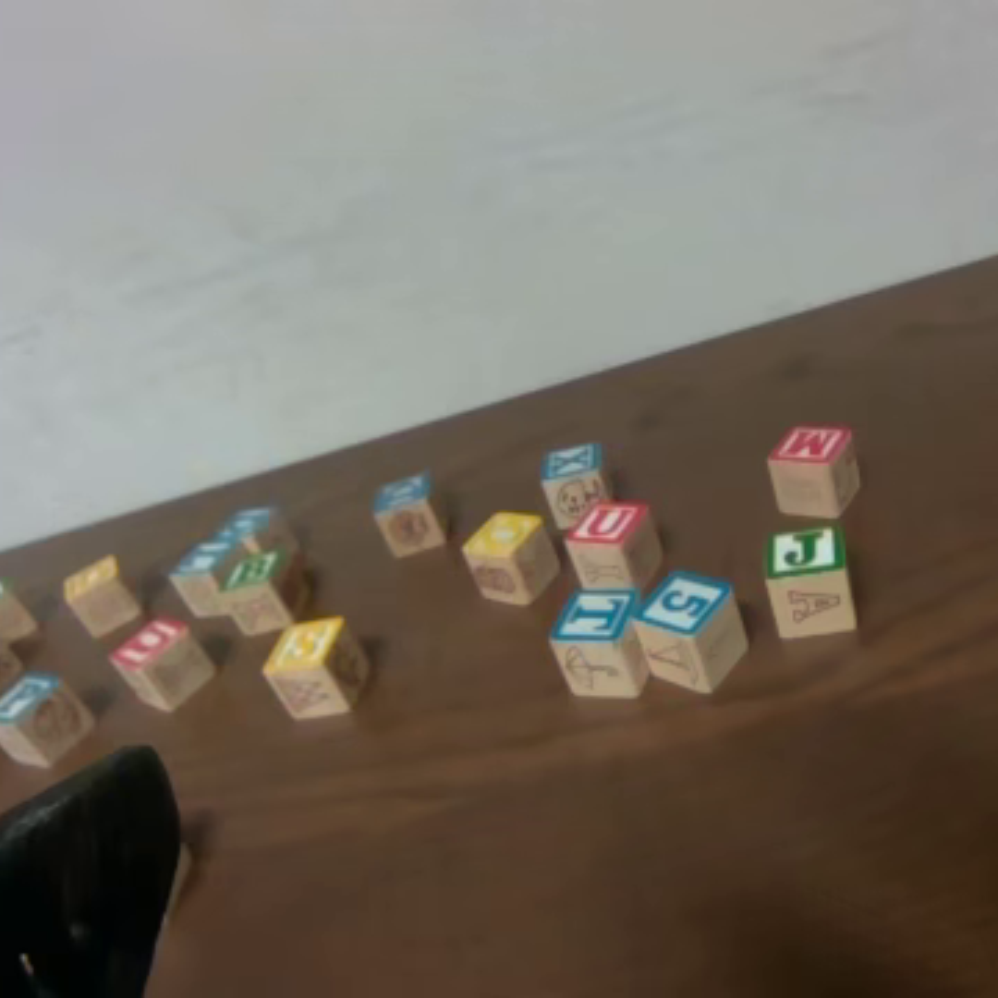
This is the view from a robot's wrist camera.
Measured from the camera, the block seen at (688,619) is 33.0 cm away.
To grasp the block seen at (688,619), the jaws have to slide right.
